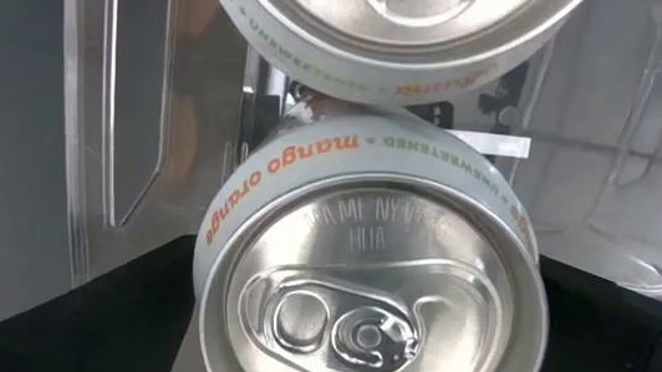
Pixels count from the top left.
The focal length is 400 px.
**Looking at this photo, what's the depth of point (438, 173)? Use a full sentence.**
The camera sees point (438, 173) at a depth of 7.3 cm.

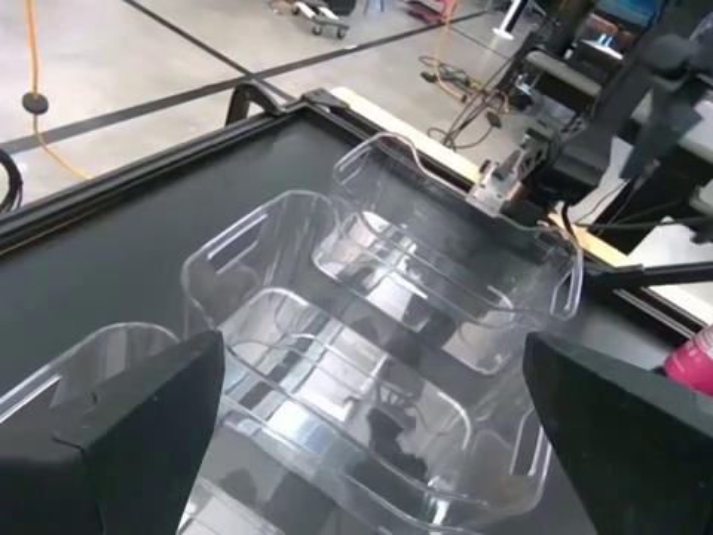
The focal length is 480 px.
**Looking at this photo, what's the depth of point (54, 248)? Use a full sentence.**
The camera sees point (54, 248) at a depth of 41.2 cm.

